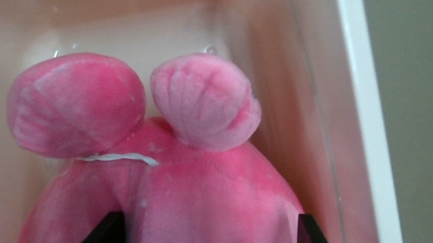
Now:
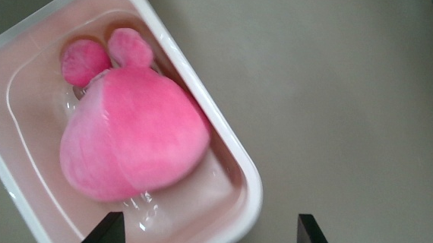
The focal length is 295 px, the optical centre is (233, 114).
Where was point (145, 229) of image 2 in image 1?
out of view
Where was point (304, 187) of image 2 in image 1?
out of view
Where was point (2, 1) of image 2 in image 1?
out of view
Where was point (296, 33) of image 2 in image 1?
out of view
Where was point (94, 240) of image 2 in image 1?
on the gripper
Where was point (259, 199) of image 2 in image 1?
out of view
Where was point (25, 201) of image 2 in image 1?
out of view
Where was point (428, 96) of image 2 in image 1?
out of view
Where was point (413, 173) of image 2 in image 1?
out of view
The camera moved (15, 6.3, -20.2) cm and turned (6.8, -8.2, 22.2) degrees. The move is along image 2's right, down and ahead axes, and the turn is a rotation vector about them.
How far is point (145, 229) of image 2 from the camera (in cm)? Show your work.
In image 1: out of view, so can't triangulate
Estimated depth: about 40.8 cm
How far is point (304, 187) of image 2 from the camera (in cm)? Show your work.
In image 1: out of view, so can't triangulate
Estimated depth: about 44.7 cm
